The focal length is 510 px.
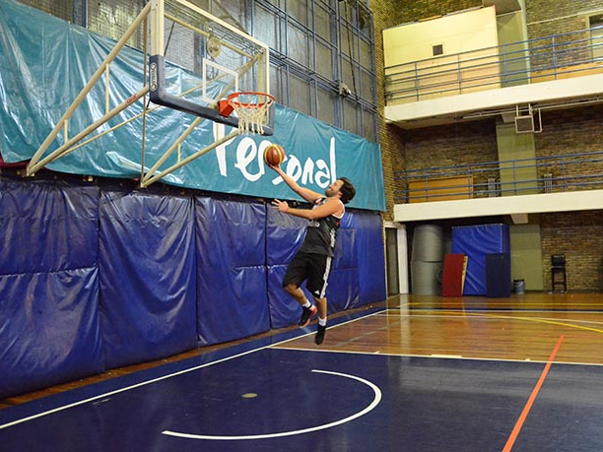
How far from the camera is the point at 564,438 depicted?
3.13 meters

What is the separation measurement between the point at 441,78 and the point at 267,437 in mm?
12008

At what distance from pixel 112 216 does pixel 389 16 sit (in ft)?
38.2

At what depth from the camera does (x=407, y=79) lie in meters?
13.6

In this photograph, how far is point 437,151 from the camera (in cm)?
1445

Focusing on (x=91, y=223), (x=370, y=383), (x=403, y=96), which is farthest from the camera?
(x=403, y=96)

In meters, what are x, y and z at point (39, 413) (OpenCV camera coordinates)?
(-2.10, 1.50, 4.12)

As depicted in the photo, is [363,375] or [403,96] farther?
[403,96]

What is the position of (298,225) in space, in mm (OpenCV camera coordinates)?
(-59, -18, 9028)

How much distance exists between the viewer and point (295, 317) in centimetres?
879

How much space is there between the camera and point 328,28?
11331 millimetres

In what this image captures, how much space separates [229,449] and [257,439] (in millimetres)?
231

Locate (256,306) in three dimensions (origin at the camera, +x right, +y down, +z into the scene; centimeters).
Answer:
(-69, 125, 787)

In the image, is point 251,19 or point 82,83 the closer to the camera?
point 82,83

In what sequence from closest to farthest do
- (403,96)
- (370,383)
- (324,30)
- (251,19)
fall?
(370,383) < (251,19) < (324,30) < (403,96)

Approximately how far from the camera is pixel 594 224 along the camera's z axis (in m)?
12.6

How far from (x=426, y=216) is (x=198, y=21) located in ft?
28.7

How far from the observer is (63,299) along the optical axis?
516cm

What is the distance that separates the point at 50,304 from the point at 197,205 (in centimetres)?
245

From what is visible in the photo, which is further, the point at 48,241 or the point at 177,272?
the point at 177,272

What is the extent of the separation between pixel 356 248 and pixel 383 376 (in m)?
6.41

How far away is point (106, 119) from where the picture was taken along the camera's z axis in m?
4.71

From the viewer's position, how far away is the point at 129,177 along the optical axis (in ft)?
19.4
